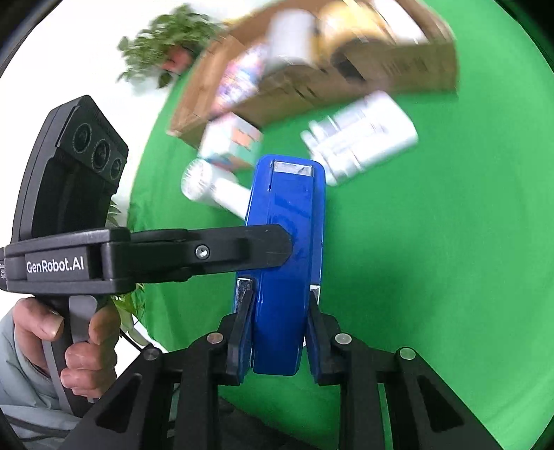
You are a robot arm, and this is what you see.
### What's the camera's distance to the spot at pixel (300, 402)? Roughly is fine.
16 centimetres

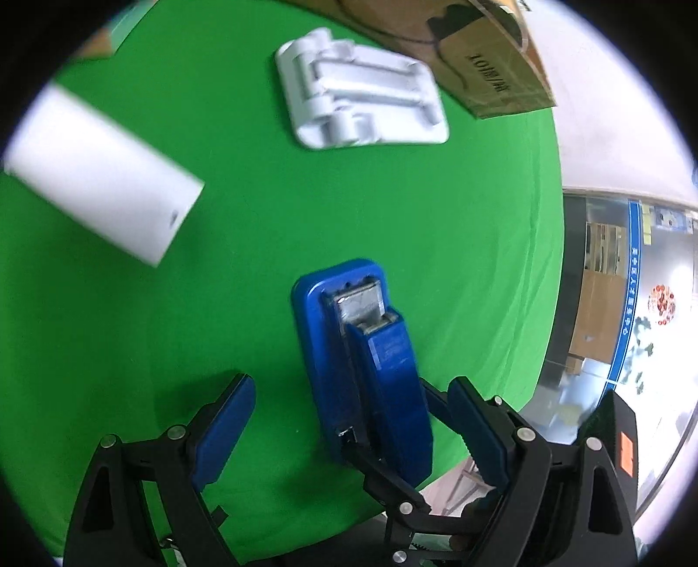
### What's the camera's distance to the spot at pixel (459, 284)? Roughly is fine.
22 centimetres

